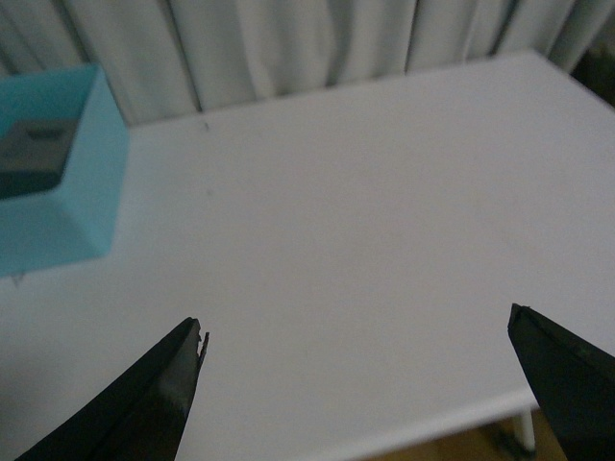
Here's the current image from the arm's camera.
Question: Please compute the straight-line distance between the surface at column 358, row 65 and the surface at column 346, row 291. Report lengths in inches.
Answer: 14.9

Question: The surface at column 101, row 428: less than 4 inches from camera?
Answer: yes

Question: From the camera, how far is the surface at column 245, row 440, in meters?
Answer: 0.294

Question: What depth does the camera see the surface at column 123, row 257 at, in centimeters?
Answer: 41.0

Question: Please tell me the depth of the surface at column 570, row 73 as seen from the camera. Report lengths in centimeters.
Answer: 67.1

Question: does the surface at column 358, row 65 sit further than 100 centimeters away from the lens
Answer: no

